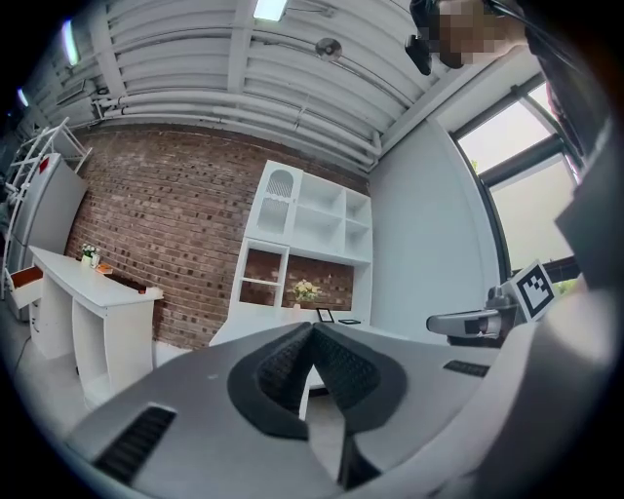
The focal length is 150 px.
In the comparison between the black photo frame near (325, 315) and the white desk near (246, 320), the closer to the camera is the white desk.
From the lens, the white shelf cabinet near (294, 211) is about 100 cm away.
